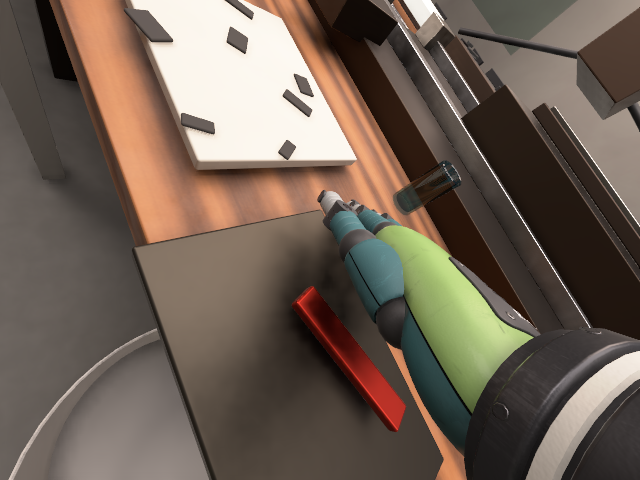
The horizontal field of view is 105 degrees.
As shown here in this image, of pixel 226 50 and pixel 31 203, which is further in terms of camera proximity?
pixel 31 203

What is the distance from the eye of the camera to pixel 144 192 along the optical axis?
15.6cm

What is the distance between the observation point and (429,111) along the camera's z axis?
1.438ft

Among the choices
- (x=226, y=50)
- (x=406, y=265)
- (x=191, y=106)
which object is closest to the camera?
(x=406, y=265)

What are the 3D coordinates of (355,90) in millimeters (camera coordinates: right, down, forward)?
(60, -252, 412)

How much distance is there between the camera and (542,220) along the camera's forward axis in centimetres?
37.9

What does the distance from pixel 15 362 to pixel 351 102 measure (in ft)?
3.041

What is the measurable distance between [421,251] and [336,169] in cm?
20.5

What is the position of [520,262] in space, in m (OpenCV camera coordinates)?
(0.320, 0.036, 0.390)

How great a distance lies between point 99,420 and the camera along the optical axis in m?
0.600

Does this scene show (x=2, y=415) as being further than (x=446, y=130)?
Yes

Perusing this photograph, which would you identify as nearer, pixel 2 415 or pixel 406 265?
pixel 406 265

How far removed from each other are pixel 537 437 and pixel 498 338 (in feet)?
0.081

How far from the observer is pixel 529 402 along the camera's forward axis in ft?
0.162

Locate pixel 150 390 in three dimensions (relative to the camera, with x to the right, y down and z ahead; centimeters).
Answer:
(-46.8, 41.5, 67.4)

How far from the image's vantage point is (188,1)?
0.225 m

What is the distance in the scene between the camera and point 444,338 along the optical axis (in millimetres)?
72

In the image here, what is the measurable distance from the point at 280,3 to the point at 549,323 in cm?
62.7

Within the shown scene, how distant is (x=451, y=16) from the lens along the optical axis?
76.79 inches

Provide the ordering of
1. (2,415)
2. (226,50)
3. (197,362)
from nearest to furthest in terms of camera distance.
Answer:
(197,362) < (226,50) < (2,415)

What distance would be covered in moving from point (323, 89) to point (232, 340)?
0.349 meters

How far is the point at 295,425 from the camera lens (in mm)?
136

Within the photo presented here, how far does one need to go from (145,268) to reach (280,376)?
0.094 m
